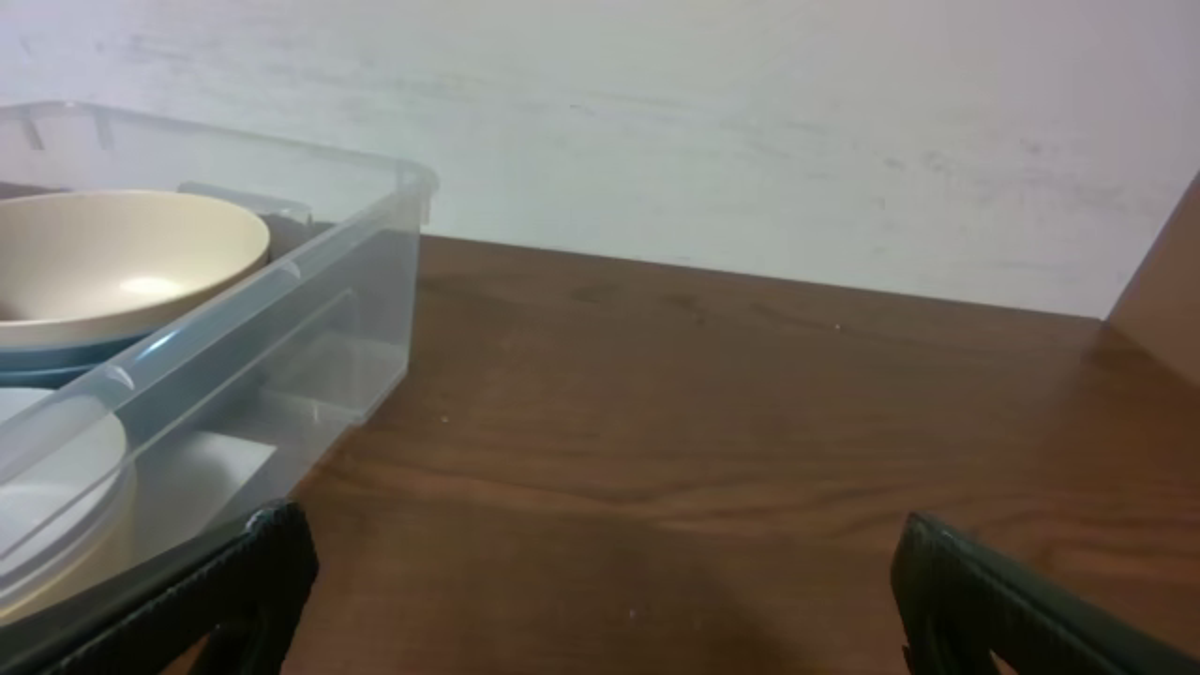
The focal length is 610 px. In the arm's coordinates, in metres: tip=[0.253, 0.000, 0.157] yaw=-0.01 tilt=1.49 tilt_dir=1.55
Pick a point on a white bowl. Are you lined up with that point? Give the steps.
White bowl: pixel (122, 255)
Where the gripper would land, going straight down: below the image
Gap right in the image ≈ -0.295 m
Gap up in the image ≈ 0.289 m
Image right, in the arm's axes = (cos(yaw), sin(yaw)) = (cos(-0.01), sin(-0.01)) = (1.000, -0.010)
Image up, in the arm's axes = (-sin(yaw), cos(yaw)) = (0.010, 1.000)
Move = gap right × image right + gap up × image up = -0.295 × (1.000, -0.010) + 0.289 × (0.010, 1.000) = (-0.292, 0.292) m
New position = tip + move = (0.253, 0.000) + (-0.292, 0.292) = (-0.039, 0.292) m
Distance to move = √((-0.292)² + 0.292²) = 0.413 m
Lined up (within 0.02 m)? 0.413 ≥ 0.02, so no
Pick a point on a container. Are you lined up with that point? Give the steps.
Container: pixel (235, 392)
Where the gripper would land, going straight down: below the image
Gap right in the image ≈ -0.138 m
Gap up in the image ≈ 0.132 m
Image right, in the arm's axes = (cos(yaw), sin(yaw)) = (cos(-0.01), sin(-0.01)) = (1.000, -0.010)
Image up, in the arm's axes = (-sin(yaw), cos(yaw)) = (0.010, 1.000)
Move = gap right × image right + gap up × image up = -0.138 × (1.000, -0.010) + 0.132 × (0.010, 1.000) = (-0.137, 0.133) m
New position = tip + move = (0.253, 0.000) + (-0.137, 0.133) = (0.116, 0.133) m
Distance to move = √((-0.137)² + 0.133²) = 0.191 m
Lined up (within 0.02 m)? 0.191 ≥ 0.02, so no
